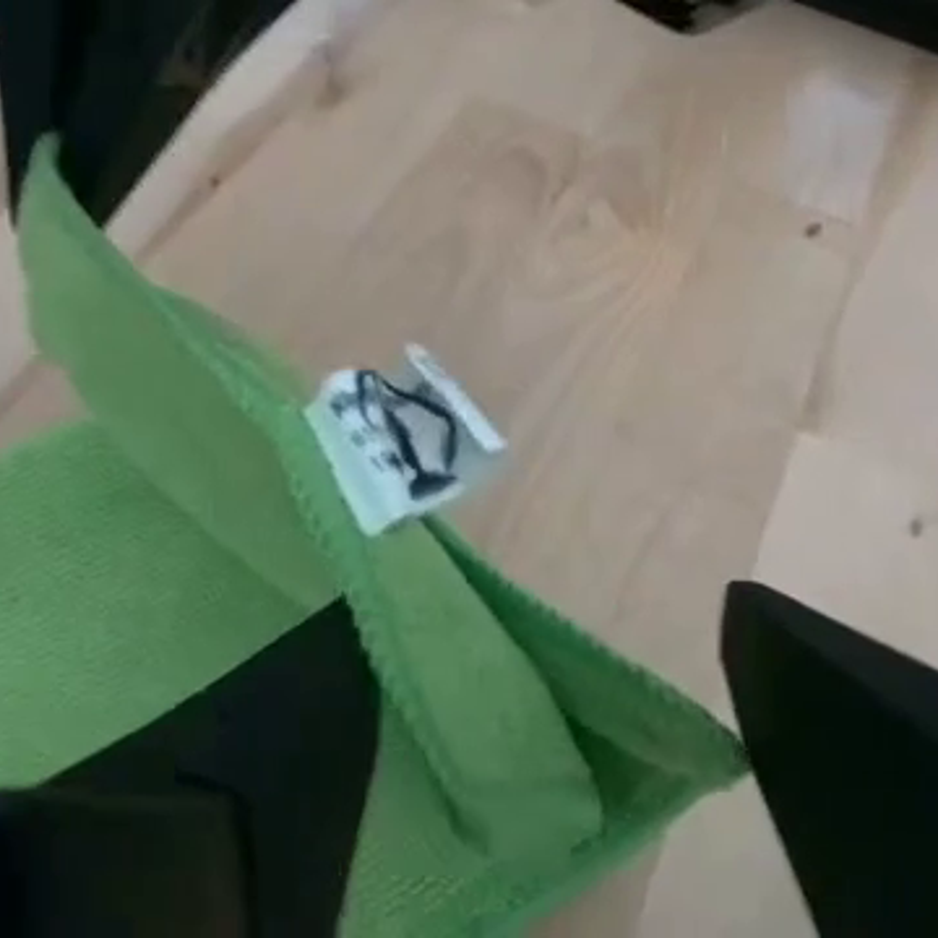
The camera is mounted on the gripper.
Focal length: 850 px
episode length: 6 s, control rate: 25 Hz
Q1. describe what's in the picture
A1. A wrist-camera view shows two black gripper fingers near a green fabric piece with a white tag bearing dark markings, on a light wood surface.

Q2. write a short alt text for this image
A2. A folded green cloth with a white label lies on a pale wooden surface near black gripper fingers.

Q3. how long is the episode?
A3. 6 s

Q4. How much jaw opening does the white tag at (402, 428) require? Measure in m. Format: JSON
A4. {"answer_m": 0.020}

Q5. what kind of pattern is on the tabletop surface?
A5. It has a light wood grain with swirls and a few small dark knots.

